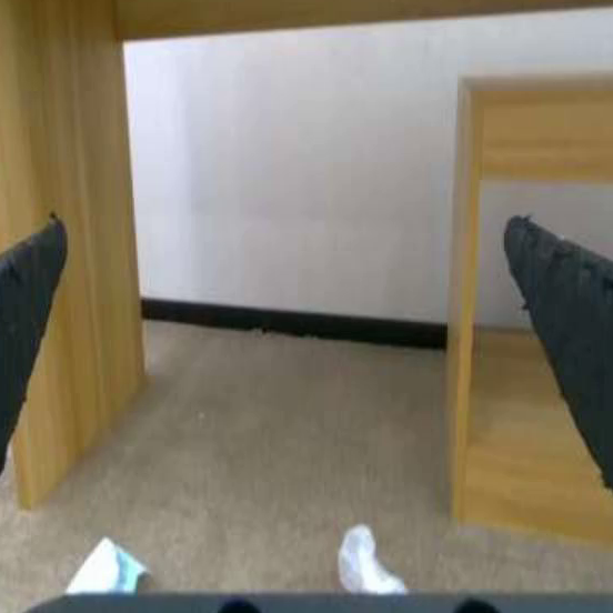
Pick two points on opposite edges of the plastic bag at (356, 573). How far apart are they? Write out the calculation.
Actual size ≈ 5.5 cm
Opposite edges: (341, 583), (378, 560)
Size in pixels = √((378 - 341)² + (583 - 560)²) = 44 px
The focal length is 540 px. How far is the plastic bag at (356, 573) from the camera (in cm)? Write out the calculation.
Distance from the camera = focal length · actual size / size in pixels = 540 · 5.5 / 44 = 67.5 cm
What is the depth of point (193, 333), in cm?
138.0
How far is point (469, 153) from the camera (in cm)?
73.6
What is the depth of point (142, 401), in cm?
112.0
